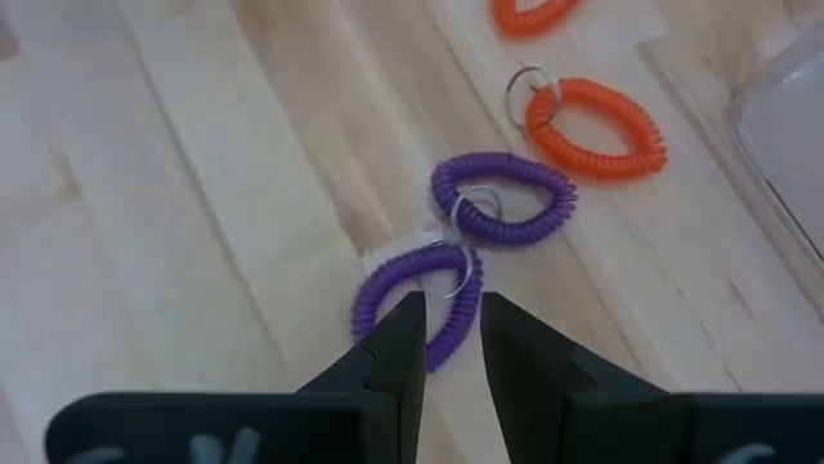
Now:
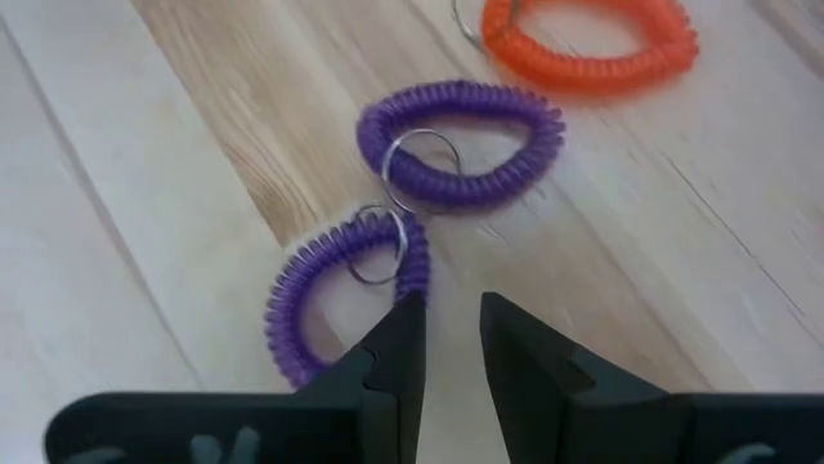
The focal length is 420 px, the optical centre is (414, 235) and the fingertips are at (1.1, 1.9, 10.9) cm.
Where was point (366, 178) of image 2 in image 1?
[431, 214]
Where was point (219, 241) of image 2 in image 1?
[308, 248]
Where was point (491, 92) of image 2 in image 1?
[530, 166]
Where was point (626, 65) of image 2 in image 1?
[620, 162]
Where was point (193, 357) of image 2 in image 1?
[281, 343]
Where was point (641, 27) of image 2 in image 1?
[631, 138]
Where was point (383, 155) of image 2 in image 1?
[452, 201]
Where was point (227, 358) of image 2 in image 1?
[310, 346]
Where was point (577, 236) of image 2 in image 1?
[576, 275]
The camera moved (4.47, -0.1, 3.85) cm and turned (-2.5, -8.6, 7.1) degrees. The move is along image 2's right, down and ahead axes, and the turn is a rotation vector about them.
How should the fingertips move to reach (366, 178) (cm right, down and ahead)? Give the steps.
In image 1: (431, 214)
Lens distortion: small
Corrected for the turn = (431, 214) rotated by (2.5, 8.6, -7.1) degrees = (491, 189)
Parallax in x = 491 - 366 = 125 px
Pixels from centre = 491 - 414 = 77 px
Depth = (focal length * move right - pixels from centre * move ahead) / parallax = (420 * 4.47 - 77 * 3.85) / 125 = (1877.4 - 296.45) / 125 = 1580.95 / 125 = 12.6 cm
Right of the camera = (x - centre x) * depth / focal length = (366 - 414) * 12.6 / 420 = -1.4 cm
Down from the camera = (y - centre y) * depth / focal length = (178 - 235) * 12.6 / 420 = -1.7 cm
Offset = (right, down, depth) - fingertips = (-1.4, -1.7, 12.6) - (1.1, 1.9, 10.9) = (-2.5, -3.6, 1.7) cm
Between the fingers? no
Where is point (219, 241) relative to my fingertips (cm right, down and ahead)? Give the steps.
In image 1: (308, 248)
Lens distortion: small
Corrected for the turn = (308, 248) rotated by (2.5, 8.6, -7.1) degrees = (374, 238)
Parallax in x = 374 - 219 = 155 px
Pixels from centre = 374 - 414 = -40 px
Depth = (focal length * move right - pixels from centre * move ahead) / parallax = (420 * 4.47 - (-40) * 3.85) / 155 = (1877.4 - (-154)) / 155 = 2031.4 / 155 = 13.1 cm
Right of the camera = (x - centre x) * depth / focal length = (219 - 414) * 13.1 / 420 = -6.1 cm
Down from the camera = (y - centre y) * depth / focal length = (241 - 235) * 13.1 / 420 = 0.2 cm
Offset = (right, down, depth) - fingertips = (-6.1, 0.2, 13.1) - (1.1, 1.9, 10.9) = (-7.2, -1.7, 2.2) cm
Between the fingers? no
